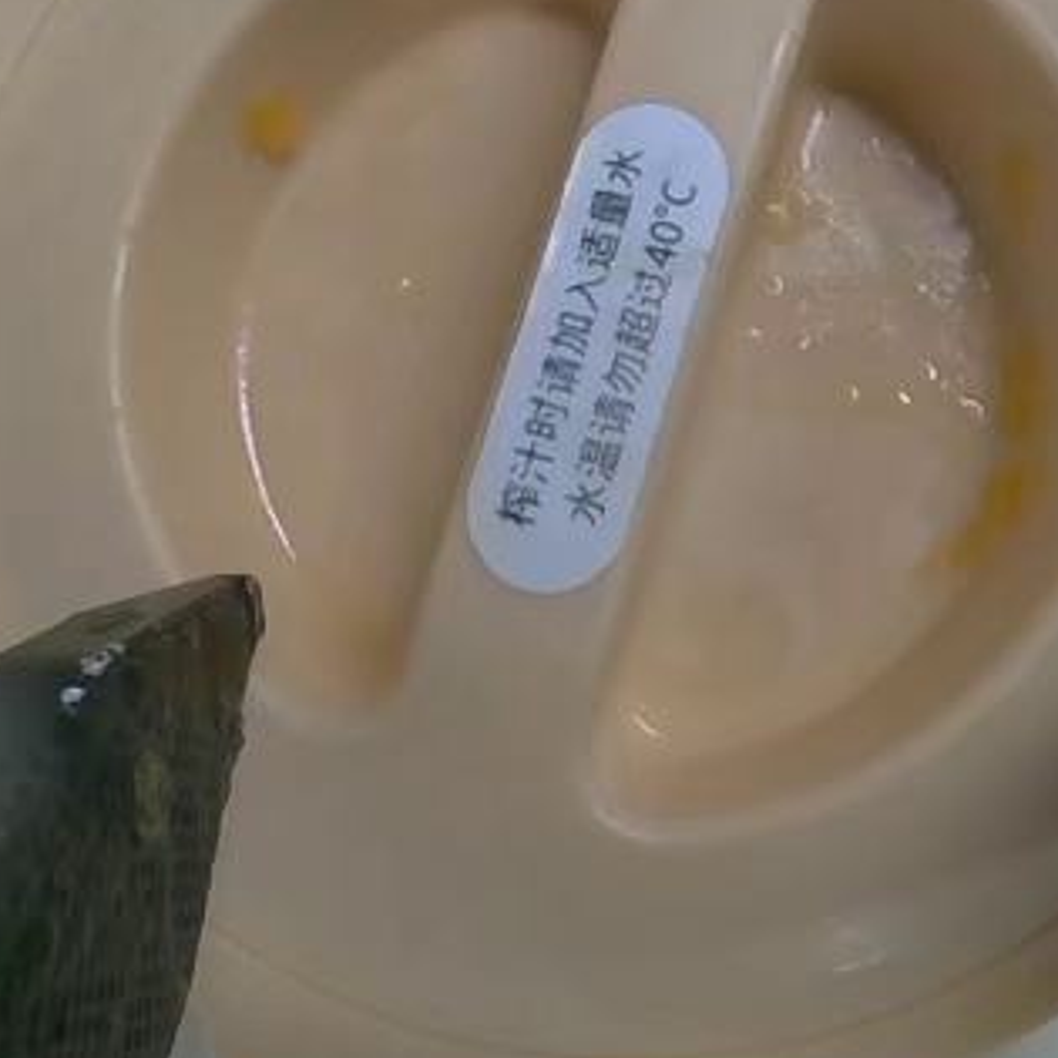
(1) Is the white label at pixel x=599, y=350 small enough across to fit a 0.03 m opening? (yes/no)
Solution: Yes
